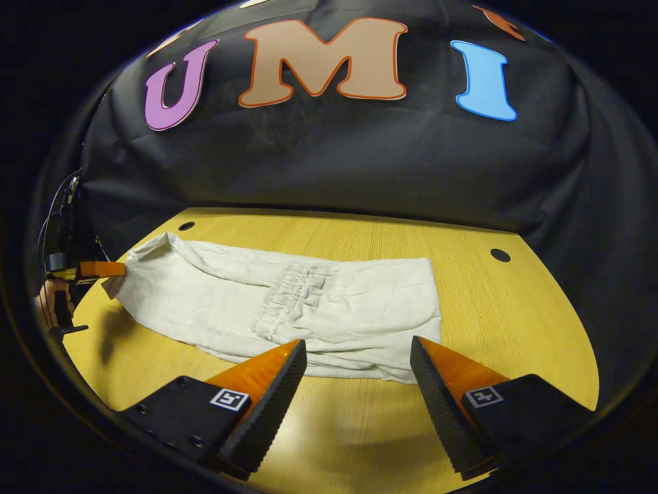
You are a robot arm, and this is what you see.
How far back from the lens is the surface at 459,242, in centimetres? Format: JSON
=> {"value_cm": 47.7}
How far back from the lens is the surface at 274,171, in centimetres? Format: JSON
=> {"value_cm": 52.8}
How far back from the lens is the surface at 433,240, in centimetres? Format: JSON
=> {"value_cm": 49.0}
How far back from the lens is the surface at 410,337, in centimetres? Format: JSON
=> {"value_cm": 23.3}
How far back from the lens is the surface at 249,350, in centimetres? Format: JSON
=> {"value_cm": 24.1}
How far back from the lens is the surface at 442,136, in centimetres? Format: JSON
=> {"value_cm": 39.8}
